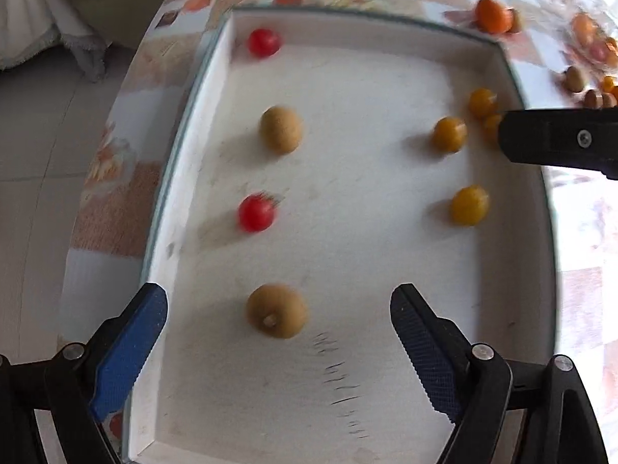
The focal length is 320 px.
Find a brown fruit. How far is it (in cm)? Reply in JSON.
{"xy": [275, 310], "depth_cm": 13.1}
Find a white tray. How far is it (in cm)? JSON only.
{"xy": [194, 138], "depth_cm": 17.2}
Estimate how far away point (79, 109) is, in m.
0.968
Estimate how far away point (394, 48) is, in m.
0.204
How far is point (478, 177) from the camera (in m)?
0.167
